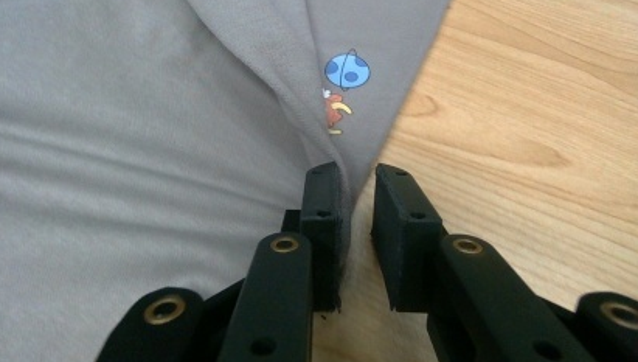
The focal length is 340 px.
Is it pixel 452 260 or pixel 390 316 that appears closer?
pixel 452 260

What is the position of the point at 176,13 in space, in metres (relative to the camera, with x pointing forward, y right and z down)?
(0.151, -0.064, -0.075)

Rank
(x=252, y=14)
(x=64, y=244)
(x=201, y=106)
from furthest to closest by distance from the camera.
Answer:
(x=252, y=14) > (x=201, y=106) > (x=64, y=244)

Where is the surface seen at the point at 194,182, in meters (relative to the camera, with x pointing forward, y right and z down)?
(0.102, -0.038, 0.000)

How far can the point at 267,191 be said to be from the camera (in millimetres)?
101

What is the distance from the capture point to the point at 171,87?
0.13 metres

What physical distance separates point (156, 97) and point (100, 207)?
4.6cm

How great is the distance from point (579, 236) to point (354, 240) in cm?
7.9

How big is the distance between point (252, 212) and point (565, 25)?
171mm

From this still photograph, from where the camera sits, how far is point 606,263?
10.8 centimetres

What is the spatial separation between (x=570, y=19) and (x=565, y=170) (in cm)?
8.8

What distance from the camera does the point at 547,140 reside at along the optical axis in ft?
0.42

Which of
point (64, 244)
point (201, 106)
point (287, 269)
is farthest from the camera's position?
point (201, 106)

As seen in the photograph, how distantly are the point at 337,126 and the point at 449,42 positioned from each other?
0.258 feet

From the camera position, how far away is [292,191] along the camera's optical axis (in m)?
0.10

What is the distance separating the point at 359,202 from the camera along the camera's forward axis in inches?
3.98

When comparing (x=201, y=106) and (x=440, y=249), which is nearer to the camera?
(x=440, y=249)

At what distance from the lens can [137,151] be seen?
0.358ft

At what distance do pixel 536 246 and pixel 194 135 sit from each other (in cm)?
11.9

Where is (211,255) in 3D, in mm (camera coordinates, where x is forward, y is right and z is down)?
(93, -30, 21)

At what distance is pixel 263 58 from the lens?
130mm

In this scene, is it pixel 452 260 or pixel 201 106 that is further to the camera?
pixel 201 106

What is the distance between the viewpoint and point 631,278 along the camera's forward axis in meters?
0.11
